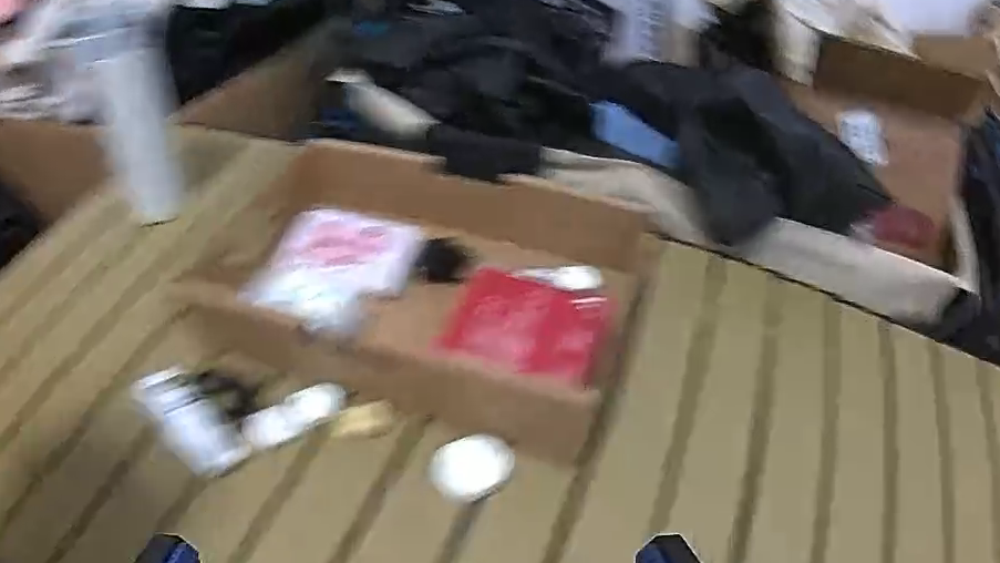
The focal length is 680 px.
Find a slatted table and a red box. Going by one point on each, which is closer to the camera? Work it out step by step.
Slatted table: pixel (874, 497), depth ≈ 41.1 cm
Red box: pixel (525, 319), depth ≈ 47.8 cm
Compare the depths: 41.1 < 47.8
Closer to the camera: slatted table
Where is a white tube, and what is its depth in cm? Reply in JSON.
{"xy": [187, 419], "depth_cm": 44.9}
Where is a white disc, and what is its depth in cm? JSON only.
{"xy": [472, 466], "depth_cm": 42.8}
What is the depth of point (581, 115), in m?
0.721
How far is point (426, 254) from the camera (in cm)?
54.7
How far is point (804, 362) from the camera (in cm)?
49.6
